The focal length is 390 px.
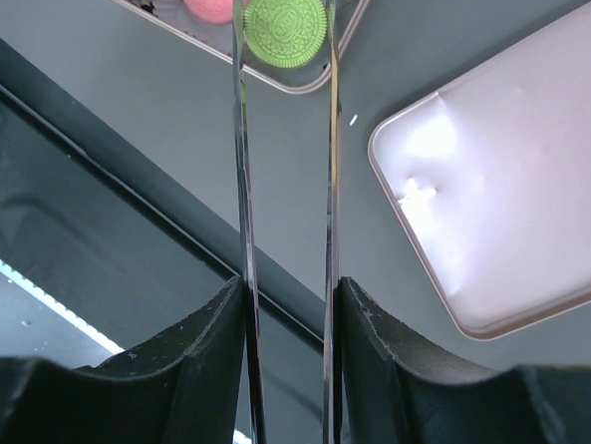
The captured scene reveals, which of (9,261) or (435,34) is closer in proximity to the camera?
(435,34)

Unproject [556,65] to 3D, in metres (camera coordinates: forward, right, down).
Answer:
(0.241, 0.164, -0.098)

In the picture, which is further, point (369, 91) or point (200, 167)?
point (200, 167)

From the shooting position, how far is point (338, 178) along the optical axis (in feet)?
0.915

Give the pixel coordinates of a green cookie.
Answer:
[285,25]

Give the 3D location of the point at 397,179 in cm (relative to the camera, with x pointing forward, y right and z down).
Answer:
(27.5, 7.2, -3.0)

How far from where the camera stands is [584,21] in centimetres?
23.2

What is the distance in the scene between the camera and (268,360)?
1.091ft

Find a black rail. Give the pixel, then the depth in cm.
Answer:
(104,218), 31.0 cm

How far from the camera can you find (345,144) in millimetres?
273

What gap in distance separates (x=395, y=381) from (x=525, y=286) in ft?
0.907

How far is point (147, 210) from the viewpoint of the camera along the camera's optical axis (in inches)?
12.28

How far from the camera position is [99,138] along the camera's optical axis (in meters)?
0.302

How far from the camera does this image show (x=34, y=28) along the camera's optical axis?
0.278 meters

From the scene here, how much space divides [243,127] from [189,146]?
0.043 m

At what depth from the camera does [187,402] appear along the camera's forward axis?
63 millimetres

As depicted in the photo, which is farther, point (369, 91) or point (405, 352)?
point (369, 91)

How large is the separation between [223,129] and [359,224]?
12.0 centimetres

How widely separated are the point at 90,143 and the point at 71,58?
0.198 feet
